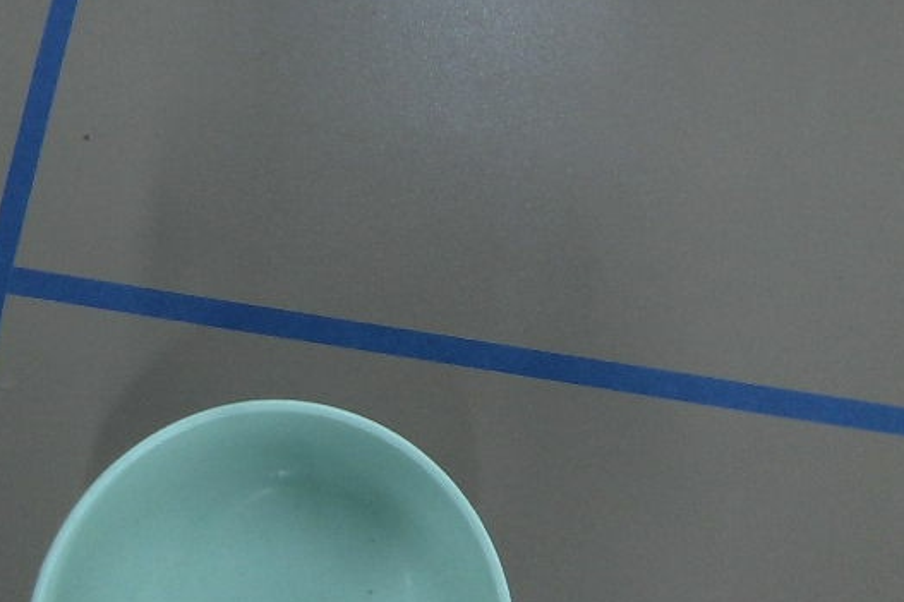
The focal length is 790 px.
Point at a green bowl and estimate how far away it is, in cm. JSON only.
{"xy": [278, 518], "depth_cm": 26.7}
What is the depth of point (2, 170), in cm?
29.2
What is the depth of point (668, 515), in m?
0.278
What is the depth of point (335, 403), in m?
0.281
